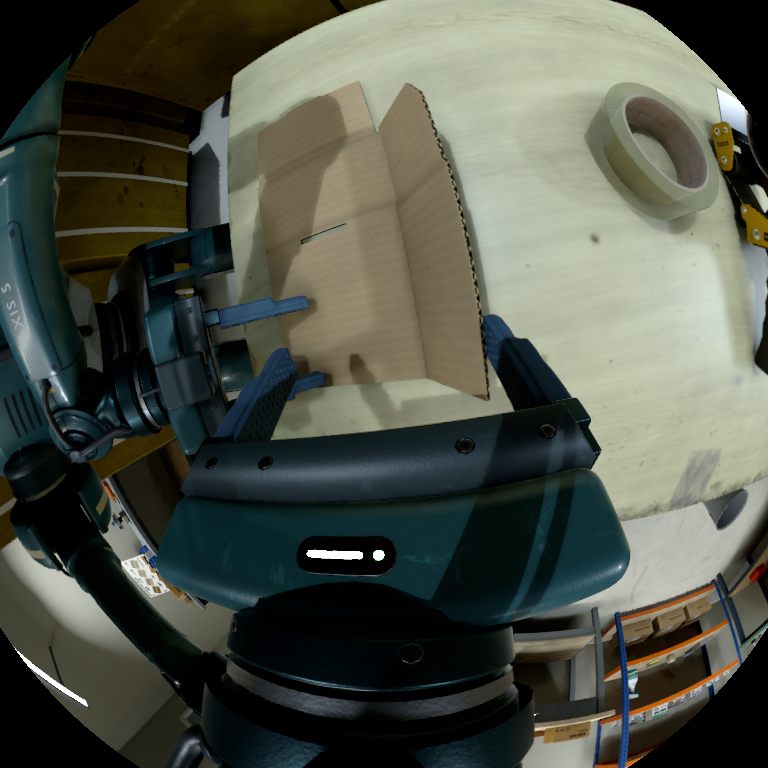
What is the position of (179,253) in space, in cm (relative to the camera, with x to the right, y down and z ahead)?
(-48.6, -31.0, 47.1)

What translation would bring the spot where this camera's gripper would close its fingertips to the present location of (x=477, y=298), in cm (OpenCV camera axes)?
(4.8, -2.3, -2.0)

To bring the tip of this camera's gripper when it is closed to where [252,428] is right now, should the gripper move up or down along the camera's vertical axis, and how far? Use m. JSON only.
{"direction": "down", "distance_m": 0.041}

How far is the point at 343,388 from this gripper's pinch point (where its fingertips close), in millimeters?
103

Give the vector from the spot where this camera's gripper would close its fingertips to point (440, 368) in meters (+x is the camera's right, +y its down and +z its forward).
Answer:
(0.039, 0.011, 0.036)

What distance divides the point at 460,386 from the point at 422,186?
0.13m

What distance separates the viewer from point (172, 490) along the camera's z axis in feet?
5.50

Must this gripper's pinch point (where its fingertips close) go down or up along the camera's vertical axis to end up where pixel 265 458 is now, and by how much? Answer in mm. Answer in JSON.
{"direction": "down", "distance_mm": 41}

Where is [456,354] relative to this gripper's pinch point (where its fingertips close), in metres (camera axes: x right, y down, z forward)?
(0.044, 0.004, 0.012)

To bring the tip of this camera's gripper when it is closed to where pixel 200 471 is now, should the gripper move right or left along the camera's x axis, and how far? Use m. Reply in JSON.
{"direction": "left", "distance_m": 0.055}

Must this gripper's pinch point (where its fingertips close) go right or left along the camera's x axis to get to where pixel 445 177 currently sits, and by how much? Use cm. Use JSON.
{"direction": "right", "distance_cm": 3.3}

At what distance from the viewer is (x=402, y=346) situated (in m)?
0.21

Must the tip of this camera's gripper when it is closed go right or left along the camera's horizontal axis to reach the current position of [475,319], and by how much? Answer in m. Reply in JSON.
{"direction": "right", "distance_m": 0.048}

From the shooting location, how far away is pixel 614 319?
149 mm

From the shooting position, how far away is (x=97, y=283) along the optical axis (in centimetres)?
62.4

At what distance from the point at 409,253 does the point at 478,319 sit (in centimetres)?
8.3

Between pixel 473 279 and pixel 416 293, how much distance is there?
0.218 ft

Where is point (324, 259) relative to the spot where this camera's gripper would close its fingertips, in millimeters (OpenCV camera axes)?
(-50, -82, 58)

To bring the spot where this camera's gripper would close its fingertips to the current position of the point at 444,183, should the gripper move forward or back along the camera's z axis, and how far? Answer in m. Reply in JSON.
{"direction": "back", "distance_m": 0.033}

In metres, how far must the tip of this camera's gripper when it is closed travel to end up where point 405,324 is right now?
0.06
